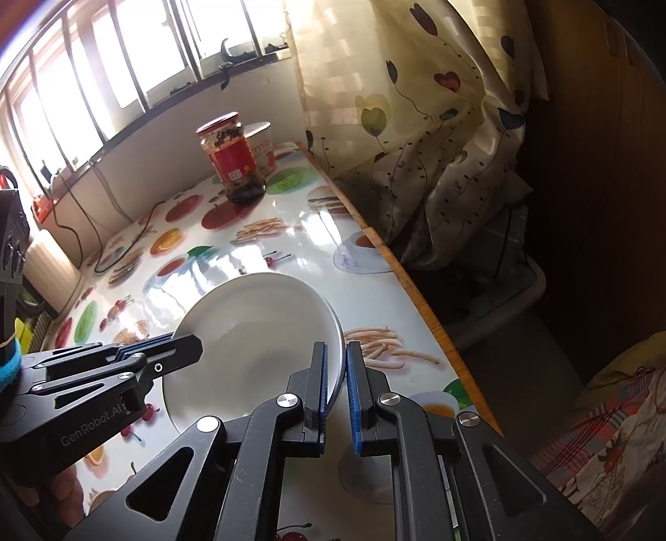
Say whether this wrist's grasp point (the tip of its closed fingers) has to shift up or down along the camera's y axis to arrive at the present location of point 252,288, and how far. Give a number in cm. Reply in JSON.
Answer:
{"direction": "up", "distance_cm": 3.3}

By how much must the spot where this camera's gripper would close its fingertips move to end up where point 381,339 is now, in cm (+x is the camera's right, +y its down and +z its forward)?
(3.3, 0.3, 4.6)

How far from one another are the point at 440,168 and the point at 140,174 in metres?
0.655

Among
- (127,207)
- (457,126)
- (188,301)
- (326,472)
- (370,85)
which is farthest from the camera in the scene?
(127,207)

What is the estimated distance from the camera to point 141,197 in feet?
1.591

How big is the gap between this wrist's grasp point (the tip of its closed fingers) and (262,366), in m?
0.058

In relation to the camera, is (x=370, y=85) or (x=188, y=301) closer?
(x=188, y=301)

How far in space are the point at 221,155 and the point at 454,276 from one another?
505 millimetres

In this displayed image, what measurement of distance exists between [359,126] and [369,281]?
1.014 feet

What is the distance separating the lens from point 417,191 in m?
0.397

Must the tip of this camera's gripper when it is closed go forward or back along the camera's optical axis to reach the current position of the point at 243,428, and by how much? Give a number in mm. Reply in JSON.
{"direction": "back", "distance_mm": 62}

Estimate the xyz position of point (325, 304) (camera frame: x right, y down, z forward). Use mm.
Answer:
(-4, 11, 133)

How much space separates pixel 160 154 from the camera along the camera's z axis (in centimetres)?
44.0

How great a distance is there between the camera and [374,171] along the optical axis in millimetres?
427

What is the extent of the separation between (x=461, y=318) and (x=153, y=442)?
0.559 meters

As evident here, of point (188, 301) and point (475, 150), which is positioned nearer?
point (188, 301)

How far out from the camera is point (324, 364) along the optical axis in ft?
0.345

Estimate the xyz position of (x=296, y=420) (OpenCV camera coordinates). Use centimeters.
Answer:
(-1.2, 4.4, 7.3)

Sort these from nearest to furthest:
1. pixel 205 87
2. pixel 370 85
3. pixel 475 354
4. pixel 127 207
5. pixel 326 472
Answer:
pixel 326 472, pixel 370 85, pixel 205 87, pixel 127 207, pixel 475 354

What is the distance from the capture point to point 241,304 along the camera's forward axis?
161mm

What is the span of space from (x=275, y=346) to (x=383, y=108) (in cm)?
37.0

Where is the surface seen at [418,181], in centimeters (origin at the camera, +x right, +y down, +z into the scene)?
(14.3, -17.0, 39.0)

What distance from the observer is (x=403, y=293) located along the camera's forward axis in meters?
0.196

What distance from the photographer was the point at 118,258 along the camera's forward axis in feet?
1.272

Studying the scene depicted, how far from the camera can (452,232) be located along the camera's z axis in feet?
1.325

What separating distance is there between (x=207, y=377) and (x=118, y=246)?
0.519m

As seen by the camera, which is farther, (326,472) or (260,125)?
(260,125)
